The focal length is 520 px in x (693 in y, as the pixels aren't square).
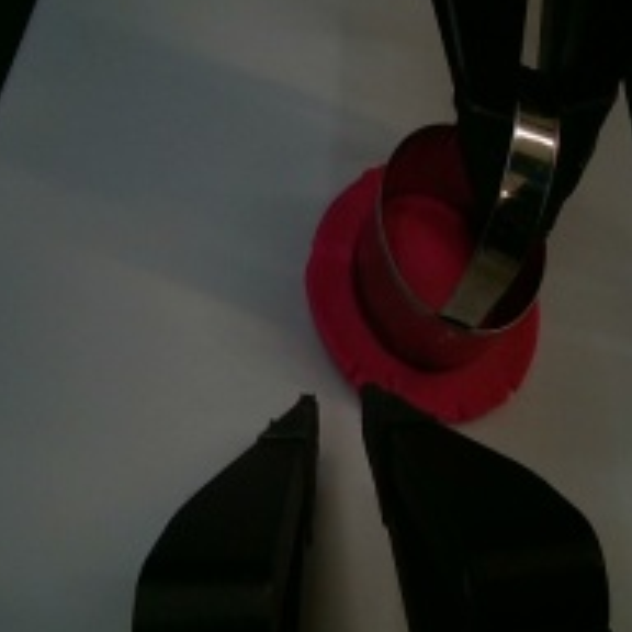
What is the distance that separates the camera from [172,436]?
162 mm

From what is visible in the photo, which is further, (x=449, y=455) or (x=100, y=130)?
(x=100, y=130)

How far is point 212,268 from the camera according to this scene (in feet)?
0.605

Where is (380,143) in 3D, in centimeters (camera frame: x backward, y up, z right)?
(-21.1, 5.3, 2.6)

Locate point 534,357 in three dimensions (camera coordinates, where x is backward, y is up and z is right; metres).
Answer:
(-0.185, -0.011, 0.080)

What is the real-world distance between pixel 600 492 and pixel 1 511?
0.189 meters

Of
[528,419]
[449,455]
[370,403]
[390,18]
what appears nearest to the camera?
[449,455]

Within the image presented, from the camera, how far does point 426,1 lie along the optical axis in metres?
0.244

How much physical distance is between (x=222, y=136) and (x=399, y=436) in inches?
5.20

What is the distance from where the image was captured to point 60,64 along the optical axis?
0.683 feet

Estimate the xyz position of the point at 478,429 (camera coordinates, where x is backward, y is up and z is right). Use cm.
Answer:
(-17.3, -2.9, 5.6)

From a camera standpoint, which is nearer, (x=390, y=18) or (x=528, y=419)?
(x=528, y=419)

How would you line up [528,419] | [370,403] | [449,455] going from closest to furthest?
[449,455]
[370,403]
[528,419]

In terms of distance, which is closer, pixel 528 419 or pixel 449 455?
pixel 449 455

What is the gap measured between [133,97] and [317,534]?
14.5cm

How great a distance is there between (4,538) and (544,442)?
0.560ft

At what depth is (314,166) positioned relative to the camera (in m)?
0.204

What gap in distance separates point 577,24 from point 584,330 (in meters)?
0.103

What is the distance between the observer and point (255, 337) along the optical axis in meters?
0.177

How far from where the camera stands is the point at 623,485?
6.76 inches

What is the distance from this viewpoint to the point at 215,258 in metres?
0.186

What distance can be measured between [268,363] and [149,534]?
54mm

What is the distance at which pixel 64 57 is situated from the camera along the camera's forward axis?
21.0 cm
